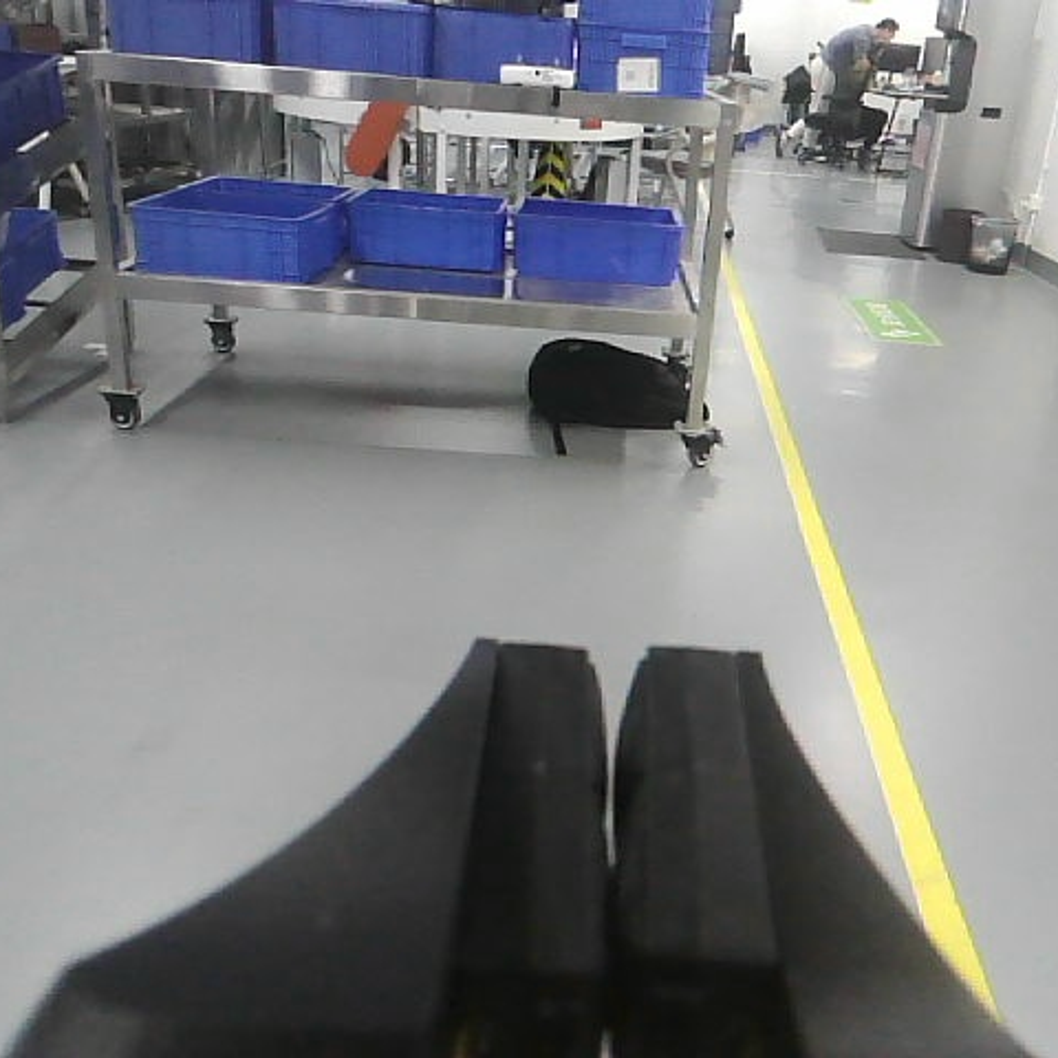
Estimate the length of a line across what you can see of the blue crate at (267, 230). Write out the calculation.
Physical span ≈ 50.2 cm
Opposite edges: (132, 219), (345, 237)
Span in pixels = √((345 - 132)² + (237 - 219)²) = 214 px
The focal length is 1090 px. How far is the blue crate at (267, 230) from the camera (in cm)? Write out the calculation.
Distance from the camera = focal length × physical span / span in pixels = 1090 × 50.2 / 214 = 255.7 cm
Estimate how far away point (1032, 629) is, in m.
2.058
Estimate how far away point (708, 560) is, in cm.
220.7
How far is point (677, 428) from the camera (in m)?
2.635
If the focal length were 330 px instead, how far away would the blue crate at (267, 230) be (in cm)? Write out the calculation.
Distance from the camera = focal length × physical span / span in pixels = 330 × 50.2 / 214 = 77.4 cm
